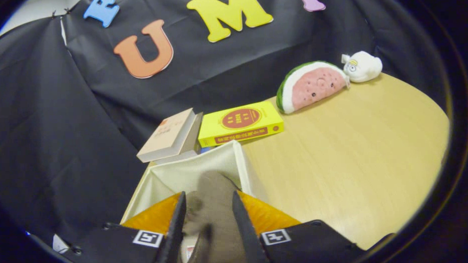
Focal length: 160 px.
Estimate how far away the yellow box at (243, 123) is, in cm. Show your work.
Physical size ≈ 25.9 cm
Edges: (199, 133), (279, 115)
Size in pixels = √((279 - 199)² + (133 - 115)²) = 82 px
Distance from the camera = focal length × physical size / size in pixels = 160 × 25.9 / 82 = 50.5 cm
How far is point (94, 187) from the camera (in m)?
0.61
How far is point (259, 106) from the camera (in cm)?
55.3
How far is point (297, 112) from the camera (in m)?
0.49
